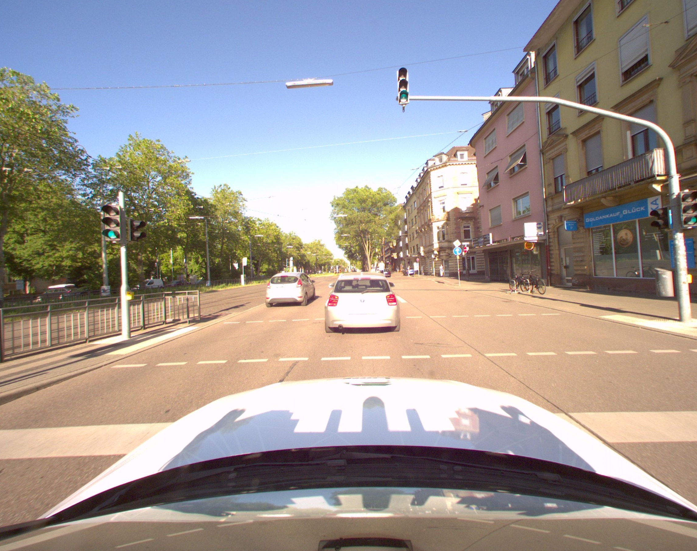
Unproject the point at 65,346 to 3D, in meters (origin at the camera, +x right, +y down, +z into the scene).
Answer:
(-5.96, 1.46, 6.63)

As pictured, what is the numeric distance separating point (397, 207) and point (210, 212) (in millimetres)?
33118

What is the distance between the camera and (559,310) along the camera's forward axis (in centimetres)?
939

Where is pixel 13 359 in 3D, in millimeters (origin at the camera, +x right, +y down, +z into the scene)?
(-6068, 1495, 5749)

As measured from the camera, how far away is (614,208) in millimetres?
12348

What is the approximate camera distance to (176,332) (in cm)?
794

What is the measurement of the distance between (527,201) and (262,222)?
6637 cm

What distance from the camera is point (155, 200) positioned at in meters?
35.2

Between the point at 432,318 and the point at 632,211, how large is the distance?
1035 centimetres

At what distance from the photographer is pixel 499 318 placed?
27.0 feet

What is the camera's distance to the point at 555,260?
54.7ft

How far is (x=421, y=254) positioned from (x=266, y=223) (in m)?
45.0

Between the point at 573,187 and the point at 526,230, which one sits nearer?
the point at 573,187

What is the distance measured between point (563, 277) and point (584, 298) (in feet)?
19.6

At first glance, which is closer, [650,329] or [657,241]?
[650,329]

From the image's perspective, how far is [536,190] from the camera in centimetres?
1781

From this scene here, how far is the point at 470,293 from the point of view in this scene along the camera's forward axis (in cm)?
1623

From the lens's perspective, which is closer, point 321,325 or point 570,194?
point 321,325

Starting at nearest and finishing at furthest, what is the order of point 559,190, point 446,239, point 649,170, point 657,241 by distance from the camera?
point 649,170, point 657,241, point 559,190, point 446,239

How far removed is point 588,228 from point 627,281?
3231 mm

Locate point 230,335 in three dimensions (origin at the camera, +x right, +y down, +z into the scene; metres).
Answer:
(-2.76, 1.39, 7.19)

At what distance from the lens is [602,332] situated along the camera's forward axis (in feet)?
20.4

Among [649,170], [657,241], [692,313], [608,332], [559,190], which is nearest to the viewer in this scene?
[608,332]
